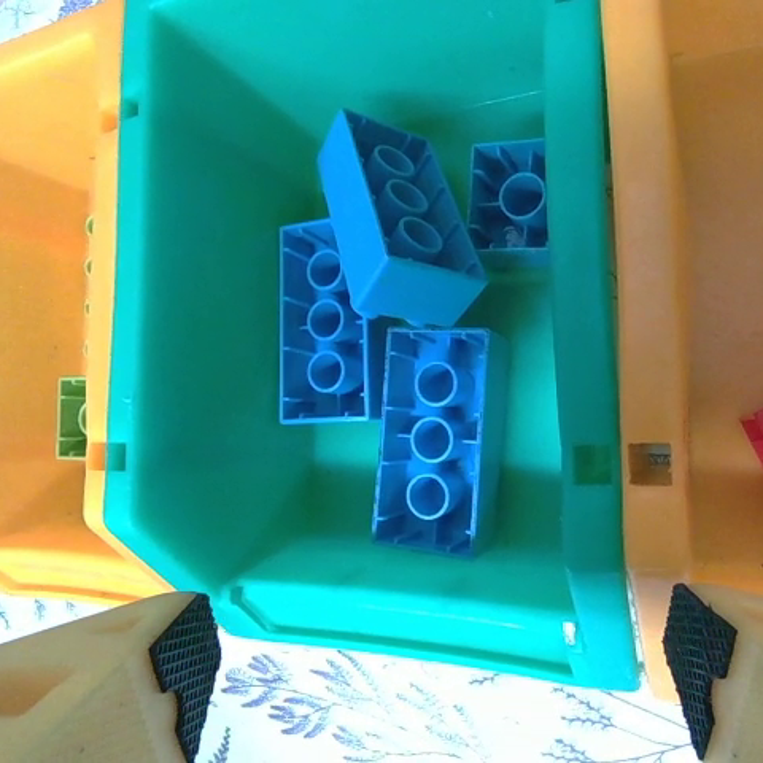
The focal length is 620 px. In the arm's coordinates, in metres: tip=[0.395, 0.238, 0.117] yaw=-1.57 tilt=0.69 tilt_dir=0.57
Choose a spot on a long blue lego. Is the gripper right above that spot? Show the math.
Long blue lego: pixel (331, 348)
Spot straight below the gripper: (562, 545)
Offset right in the image ≈ -0.069 m
Offset up in the image ≈ 0.058 m
Image right, in the arm's axes = (cos(yaw), sin(yaw)) = (cos(-1.57), sin(-1.57)) = (0.001, -1.000)
Image up, in the arm's axes = (-sin(yaw), cos(yaw)) = (1.000, 0.001)
Move = offset right × image right + offset up × image up = -0.069 × (0.001, -1.000) + 0.058 × (1.000, 0.001) = (0.058, 0.069) m
Target = tip + move = (0.395, 0.238) + (0.058, 0.069) = (0.453, 0.307) m
Distance to move = √(0.058² + 0.069²) = 0.090 m
Lined up (within 0.02 m)? 0.090 ≥ 0.02, so no
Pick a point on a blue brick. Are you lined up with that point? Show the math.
Blue brick: pixel (414, 269)
Spot straight below the gripper: (562, 545)
Offset right in the image ≈ -0.025 m
Offset up in the image ≈ 0.069 m
Image right, in the arm's axes = (cos(yaw), sin(yaw)) = (cos(-1.57), sin(-1.57)) = (0.001, -1.000)
Image up, in the arm's axes = (-sin(yaw), cos(yaw)) = (1.000, 0.001)
Move = offset right × image right + offset up × image up = -0.025 × (0.001, -1.000) + 0.069 × (1.000, 0.001) = (0.069, 0.025) m
Target = tip + move = (0.395, 0.238) + (0.069, 0.025) = (0.464, 0.263) m
Distance to move = √(0.069² + 0.025²) = 0.073 m
Lined up (within 0.02 m)? 0.073 ≥ 0.02, so no
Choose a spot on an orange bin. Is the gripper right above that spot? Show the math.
Orange bin: pixel (21, 115)
Spot straight below the gripper: (562, 545)
Offset right in the image ≈ -0.161 m
Offset up in the image ≈ 0.137 m
Image right, in the arm's axes = (cos(yaw), sin(yaw)) = (cos(-1.57), sin(-1.57)) = (0.001, -1.000)
Image up, in the arm's axes = (-sin(yaw), cos(yaw)) = (1.000, 0.001)
Move = offset right × image right + offset up × image up = -0.161 × (0.001, -1.000) + 0.137 × (1.000, 0.001) = (0.137, 0.161) m
Target = tip + move = (0.395, 0.238) + (0.137, 0.161) = (0.532, 0.399) m
Distance to move = √(0.137² + 0.161²) = 0.211 m
Lined up (within 0.02 m)? 0.211 ≥ 0.02, so no
